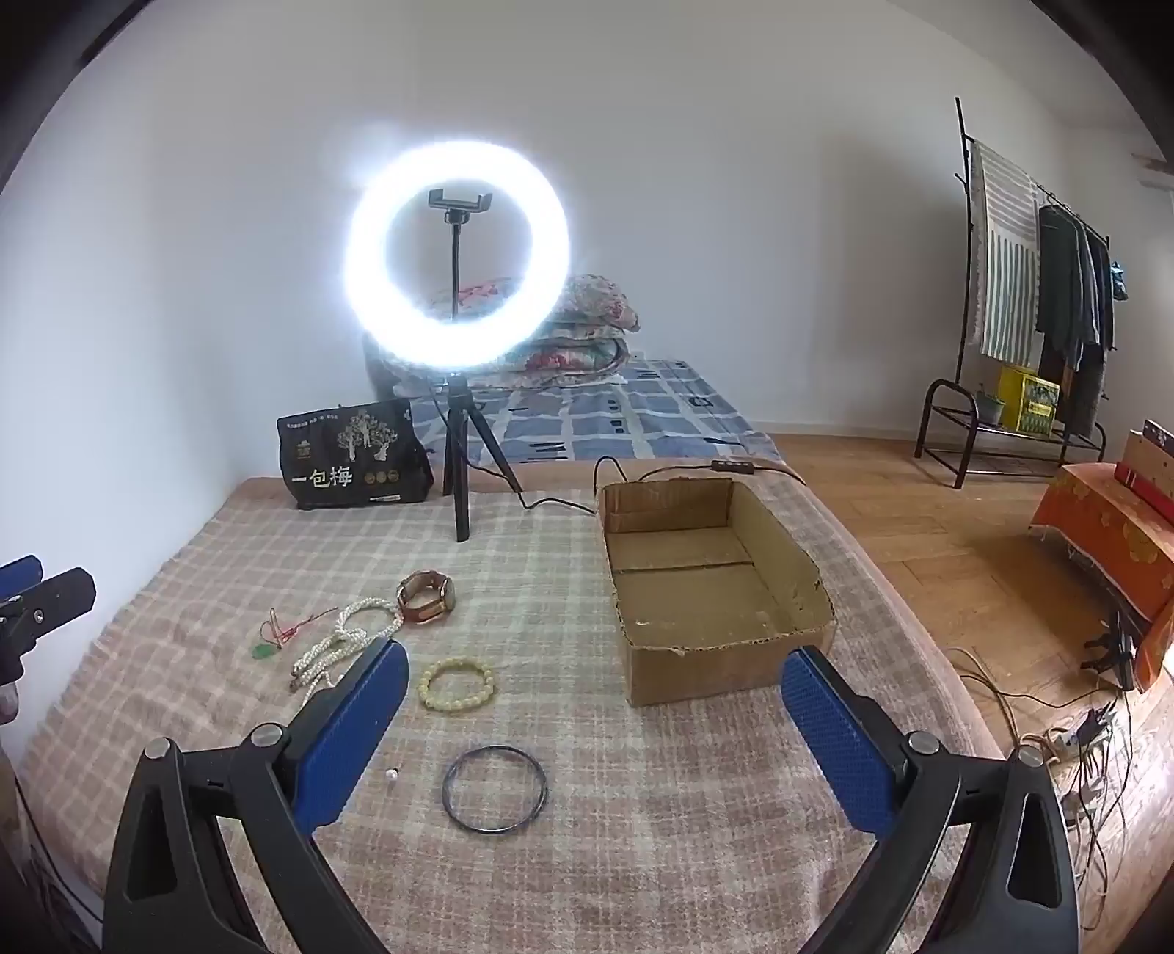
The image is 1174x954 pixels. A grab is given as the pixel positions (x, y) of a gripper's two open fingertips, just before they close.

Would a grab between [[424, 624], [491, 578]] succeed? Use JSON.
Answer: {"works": false, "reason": "slips"}

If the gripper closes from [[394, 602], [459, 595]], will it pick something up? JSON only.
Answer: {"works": true}

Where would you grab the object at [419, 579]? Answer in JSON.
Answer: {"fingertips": [[388, 609], [464, 588]]}

